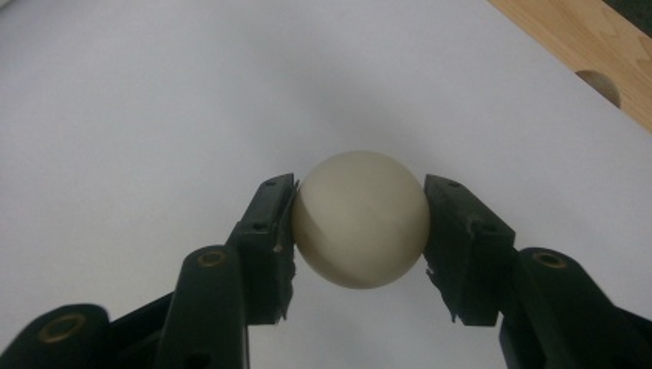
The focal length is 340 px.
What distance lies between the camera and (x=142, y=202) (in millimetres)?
223

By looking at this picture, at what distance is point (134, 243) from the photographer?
0.714 ft

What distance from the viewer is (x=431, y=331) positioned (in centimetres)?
22.3

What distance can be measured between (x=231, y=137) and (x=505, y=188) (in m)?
0.201

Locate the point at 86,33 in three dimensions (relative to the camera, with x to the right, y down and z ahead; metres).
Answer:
(-0.172, -0.109, 0.239)

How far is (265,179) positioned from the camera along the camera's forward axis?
0.759 ft

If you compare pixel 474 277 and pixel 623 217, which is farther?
pixel 623 217

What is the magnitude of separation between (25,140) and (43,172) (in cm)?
2.6

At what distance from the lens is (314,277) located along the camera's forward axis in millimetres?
223

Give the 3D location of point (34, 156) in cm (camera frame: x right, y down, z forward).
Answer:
(-19.5, -1.9, 22.2)

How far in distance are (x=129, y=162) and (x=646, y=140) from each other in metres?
0.385

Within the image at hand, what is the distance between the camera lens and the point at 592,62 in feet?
0.950

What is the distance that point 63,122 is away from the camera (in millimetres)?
228

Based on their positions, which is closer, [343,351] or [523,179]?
[343,351]

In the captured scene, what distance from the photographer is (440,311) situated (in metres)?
0.225

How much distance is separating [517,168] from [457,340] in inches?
5.16

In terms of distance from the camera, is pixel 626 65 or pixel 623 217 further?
pixel 626 65
